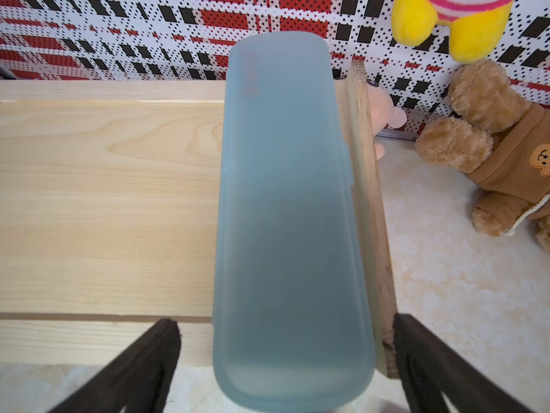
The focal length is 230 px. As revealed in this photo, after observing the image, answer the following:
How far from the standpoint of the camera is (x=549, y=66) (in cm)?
29.8

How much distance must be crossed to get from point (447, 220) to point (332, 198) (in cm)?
33.4

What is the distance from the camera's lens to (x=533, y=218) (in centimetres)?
33.5

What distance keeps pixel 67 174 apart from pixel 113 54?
0.378m

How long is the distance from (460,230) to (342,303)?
1.164 ft

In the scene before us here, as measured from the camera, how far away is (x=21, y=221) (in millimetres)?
159

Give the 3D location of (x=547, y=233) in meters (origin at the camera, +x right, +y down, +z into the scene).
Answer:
(0.396, 0.036, 0.323)

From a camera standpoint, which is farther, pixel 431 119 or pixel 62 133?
pixel 431 119

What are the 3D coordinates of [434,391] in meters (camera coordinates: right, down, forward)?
(0.054, 0.058, 0.077)

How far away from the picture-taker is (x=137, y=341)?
0.272 ft

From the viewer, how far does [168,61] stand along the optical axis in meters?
0.417

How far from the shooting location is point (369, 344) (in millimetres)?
109

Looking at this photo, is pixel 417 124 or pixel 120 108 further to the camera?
pixel 417 124

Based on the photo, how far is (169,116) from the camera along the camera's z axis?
185 millimetres

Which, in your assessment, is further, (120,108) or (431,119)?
(431,119)

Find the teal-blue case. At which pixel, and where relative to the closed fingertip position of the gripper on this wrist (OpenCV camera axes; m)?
[290, 214], offset (0.005, -0.045, 0.037)

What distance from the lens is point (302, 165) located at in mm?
144

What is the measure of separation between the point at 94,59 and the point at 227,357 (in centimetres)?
56.4
